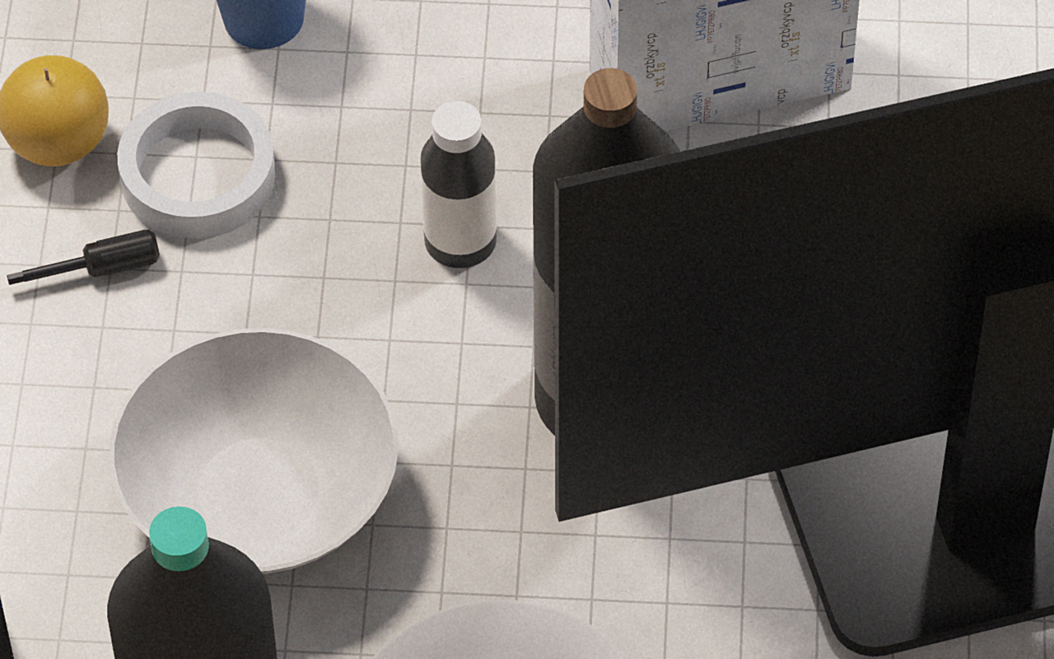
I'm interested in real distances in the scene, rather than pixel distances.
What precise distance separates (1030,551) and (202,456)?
1.666 feet

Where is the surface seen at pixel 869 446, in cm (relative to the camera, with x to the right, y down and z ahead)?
(20.1, 6.9, 245.2)

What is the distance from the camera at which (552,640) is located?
2487 millimetres

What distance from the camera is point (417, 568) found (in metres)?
2.531

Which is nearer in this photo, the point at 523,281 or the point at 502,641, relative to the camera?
the point at 502,641

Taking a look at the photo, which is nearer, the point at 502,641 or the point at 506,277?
the point at 502,641

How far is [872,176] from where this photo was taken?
87.54 inches

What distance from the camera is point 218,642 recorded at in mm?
2218

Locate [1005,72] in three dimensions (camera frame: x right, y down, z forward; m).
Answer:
(0.313, -0.168, 2.740)

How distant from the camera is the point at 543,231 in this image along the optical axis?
2418 millimetres

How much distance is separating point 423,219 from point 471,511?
0.203 m

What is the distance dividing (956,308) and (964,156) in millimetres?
147

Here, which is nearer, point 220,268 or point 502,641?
point 502,641

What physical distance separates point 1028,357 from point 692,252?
0.241 meters

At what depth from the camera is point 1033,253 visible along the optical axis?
231.7 centimetres

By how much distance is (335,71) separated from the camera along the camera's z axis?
2744mm

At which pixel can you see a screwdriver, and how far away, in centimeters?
(101,258), 263.6 centimeters

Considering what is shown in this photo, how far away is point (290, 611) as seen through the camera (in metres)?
2.515
